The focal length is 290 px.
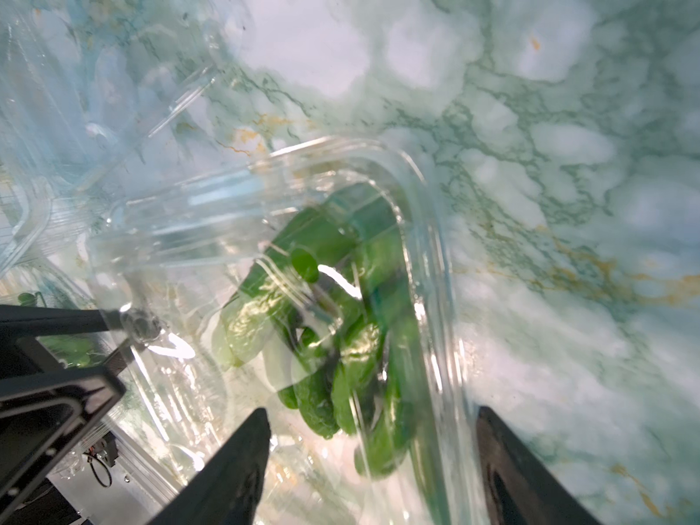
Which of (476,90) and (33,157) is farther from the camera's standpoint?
(33,157)

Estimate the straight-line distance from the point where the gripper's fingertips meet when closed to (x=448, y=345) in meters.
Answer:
0.053

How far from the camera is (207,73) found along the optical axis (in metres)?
0.142

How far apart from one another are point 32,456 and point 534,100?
217 millimetres

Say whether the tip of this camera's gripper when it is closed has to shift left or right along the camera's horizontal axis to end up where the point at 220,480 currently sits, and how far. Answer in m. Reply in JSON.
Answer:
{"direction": "left", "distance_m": 0.036}

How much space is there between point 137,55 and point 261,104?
3.35 inches

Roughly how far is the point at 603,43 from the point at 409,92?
0.056 m

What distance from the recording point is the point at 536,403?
119 millimetres

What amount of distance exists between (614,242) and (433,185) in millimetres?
61

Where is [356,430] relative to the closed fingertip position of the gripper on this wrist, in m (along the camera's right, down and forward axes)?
(-0.002, 0.012, 0.019)

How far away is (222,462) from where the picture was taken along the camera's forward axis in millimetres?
78

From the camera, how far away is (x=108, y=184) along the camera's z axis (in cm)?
21.0

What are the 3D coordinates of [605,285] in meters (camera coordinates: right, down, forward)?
(0.087, 0.007, 0.096)

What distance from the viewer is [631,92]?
0.078 meters

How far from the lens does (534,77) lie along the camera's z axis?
0.286ft

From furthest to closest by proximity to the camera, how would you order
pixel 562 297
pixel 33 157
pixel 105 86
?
pixel 33 157 > pixel 105 86 > pixel 562 297

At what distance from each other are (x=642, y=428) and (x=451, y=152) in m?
0.118

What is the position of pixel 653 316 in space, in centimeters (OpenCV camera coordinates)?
(10.0, 1.7, 9.2)

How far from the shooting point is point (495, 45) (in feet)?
0.293

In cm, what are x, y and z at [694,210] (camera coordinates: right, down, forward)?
(10.0, -1.4, 8.0)

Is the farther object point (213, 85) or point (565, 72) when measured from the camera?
point (213, 85)

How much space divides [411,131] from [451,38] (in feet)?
0.094

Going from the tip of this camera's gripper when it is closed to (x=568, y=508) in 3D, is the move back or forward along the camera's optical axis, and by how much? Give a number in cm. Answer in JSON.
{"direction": "back", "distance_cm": 4.4}

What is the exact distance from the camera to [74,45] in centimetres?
18.0

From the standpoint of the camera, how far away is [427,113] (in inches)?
4.09

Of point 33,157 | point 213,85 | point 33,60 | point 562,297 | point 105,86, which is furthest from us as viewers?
point 33,157

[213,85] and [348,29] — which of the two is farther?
[213,85]
